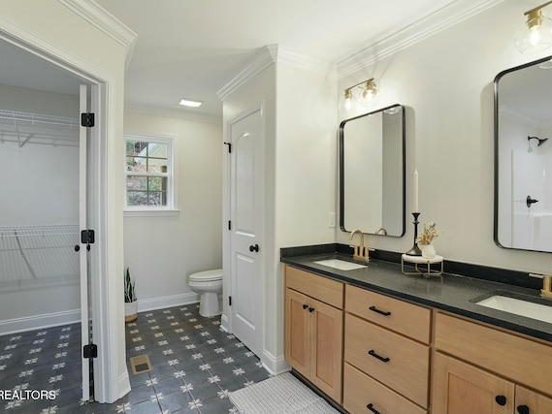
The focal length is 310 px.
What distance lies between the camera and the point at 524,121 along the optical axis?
1539 millimetres

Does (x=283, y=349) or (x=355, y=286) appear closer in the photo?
(x=355, y=286)

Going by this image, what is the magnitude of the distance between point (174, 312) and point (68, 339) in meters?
1.03

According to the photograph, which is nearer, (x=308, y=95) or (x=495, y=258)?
(x=495, y=258)

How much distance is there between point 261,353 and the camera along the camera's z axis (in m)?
2.48

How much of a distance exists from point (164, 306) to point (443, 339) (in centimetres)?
328

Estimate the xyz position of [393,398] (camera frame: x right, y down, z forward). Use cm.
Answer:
(57, 93, 148)

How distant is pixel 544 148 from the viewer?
1.48 metres

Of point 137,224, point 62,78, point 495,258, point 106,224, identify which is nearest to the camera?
point 495,258

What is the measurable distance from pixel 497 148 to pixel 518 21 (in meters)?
0.63

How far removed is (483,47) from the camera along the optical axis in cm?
167

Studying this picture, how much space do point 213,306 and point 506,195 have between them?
2.96m

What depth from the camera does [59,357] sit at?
2.56 meters

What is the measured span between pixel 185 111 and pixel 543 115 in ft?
11.4

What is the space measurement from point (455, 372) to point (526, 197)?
94cm

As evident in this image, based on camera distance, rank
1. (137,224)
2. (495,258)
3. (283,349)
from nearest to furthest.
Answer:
1. (495,258)
2. (283,349)
3. (137,224)

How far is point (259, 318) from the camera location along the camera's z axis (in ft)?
8.28

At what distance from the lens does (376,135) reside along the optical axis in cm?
225

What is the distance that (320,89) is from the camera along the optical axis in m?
2.51

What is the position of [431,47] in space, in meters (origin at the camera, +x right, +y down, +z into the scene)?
(0.98, -1.00, 1.93)

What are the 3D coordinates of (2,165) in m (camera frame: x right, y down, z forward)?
(-2.62, -0.40, 2.95)

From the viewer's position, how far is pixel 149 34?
2.11 m

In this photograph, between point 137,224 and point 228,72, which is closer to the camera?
point 228,72
